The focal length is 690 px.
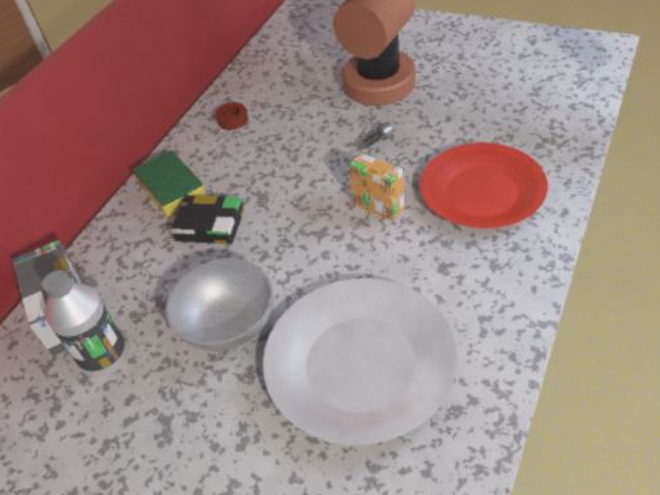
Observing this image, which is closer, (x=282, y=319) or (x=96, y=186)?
(x=282, y=319)

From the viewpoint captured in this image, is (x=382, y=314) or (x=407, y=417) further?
(x=382, y=314)

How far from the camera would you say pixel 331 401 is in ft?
2.63

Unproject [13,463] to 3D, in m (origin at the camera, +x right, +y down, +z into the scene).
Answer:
(-0.366, 0.250, 0.799)

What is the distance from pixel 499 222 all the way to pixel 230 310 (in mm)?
381

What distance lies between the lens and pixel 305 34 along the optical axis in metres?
1.35

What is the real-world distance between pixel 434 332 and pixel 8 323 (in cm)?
57.4

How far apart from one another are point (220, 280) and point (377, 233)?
0.23 meters

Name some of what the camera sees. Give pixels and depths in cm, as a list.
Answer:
- sponge (167,182): 105.5 cm
- box (208,220): 99.0 cm

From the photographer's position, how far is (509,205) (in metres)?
0.98

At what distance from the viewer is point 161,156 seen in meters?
1.10

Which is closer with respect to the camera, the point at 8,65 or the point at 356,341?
the point at 356,341

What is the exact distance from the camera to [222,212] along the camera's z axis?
1.00 m

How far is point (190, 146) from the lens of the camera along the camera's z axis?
1.15 metres

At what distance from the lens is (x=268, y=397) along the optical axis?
818mm

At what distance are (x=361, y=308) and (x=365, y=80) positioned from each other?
1.501 ft

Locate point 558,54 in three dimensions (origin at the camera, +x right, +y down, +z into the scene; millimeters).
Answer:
(399, -337, 1208)

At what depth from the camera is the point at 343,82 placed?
1.19 metres
